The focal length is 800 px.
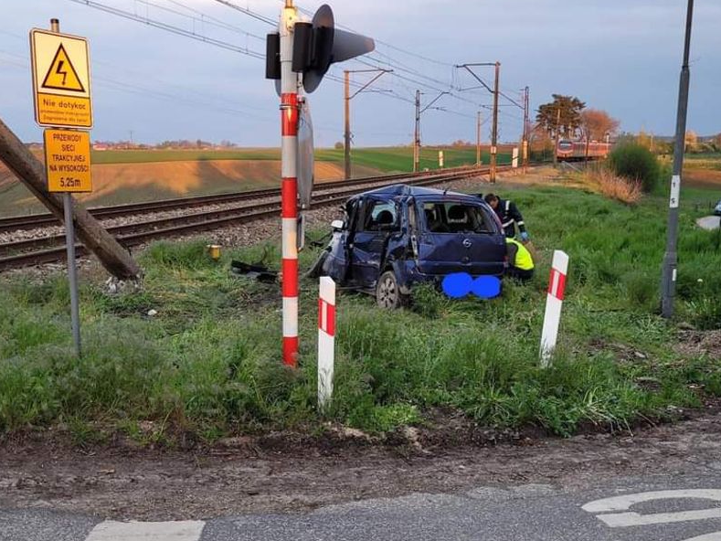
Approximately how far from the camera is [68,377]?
5.73 meters

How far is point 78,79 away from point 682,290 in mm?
8971

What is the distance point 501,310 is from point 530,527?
5.87 meters

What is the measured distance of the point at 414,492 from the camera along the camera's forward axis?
4.69m

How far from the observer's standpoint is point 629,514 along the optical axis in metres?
4.38

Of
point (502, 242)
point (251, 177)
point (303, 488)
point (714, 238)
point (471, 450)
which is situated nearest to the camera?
point (303, 488)

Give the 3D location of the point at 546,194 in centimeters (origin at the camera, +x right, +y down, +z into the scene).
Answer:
(875, -360, 3833)

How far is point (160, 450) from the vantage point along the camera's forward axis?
5276 millimetres

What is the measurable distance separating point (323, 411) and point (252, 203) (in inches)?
955

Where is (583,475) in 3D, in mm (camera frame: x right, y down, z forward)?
(1396, 1287, 5070)

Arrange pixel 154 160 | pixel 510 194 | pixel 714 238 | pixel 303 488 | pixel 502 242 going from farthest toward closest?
1. pixel 154 160
2. pixel 510 194
3. pixel 714 238
4. pixel 502 242
5. pixel 303 488

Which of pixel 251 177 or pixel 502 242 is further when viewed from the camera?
pixel 251 177

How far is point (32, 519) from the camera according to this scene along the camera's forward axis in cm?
411

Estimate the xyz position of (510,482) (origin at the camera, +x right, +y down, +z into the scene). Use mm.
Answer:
(913, 1292, 4918)

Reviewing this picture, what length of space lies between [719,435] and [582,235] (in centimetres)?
1225

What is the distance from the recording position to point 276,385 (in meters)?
5.96

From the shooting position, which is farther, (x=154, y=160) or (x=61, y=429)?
(x=154, y=160)

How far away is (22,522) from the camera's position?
13.4 ft

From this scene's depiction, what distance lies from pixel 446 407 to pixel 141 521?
9.21 feet

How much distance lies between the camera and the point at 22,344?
22.6 ft

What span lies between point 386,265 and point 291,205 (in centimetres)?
423

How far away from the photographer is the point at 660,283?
1124 centimetres

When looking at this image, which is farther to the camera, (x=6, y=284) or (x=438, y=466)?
(x=6, y=284)
